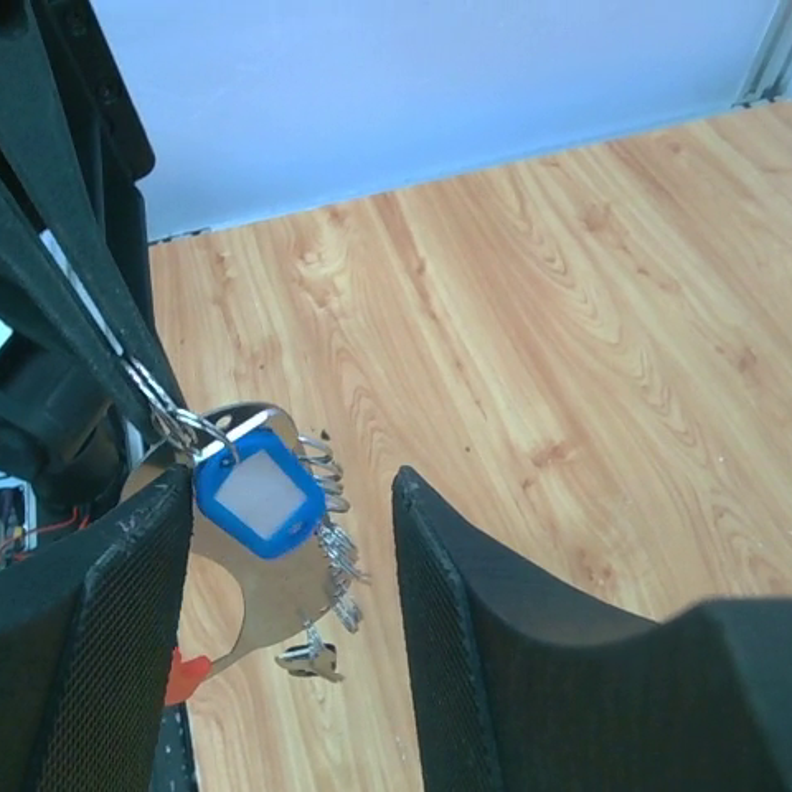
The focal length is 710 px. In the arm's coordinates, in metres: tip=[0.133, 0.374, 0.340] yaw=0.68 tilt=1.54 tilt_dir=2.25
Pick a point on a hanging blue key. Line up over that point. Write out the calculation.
Hanging blue key: pixel (258, 500)
Going straight down, the gripper lands at: (290, 484)
Gap right in the picture ≈ -0.006 m
Gap up in the picture ≈ -0.006 m
Picture right, in the arm's axes = (cos(yaw), sin(yaw)) = (cos(0.68), sin(0.68)) = (0.778, 0.629)
Picture up, in the arm's axes = (-sin(yaw), cos(yaw)) = (-0.629, 0.778)
Move = gap right × picture right + gap up × picture up = -0.006 × (0.778, 0.629) + (-0.006) × (-0.629, 0.778) = (-0.001, -0.008) m
Target = tip + move = (0.133, 0.374) + (-0.001, -0.008) = (0.132, 0.366) m
Distance to move = √((-0.001)² + (-0.008)²) = 0.008 m
Lined up before moving (within 0.02 m)? 0.008 < 0.02, so yes
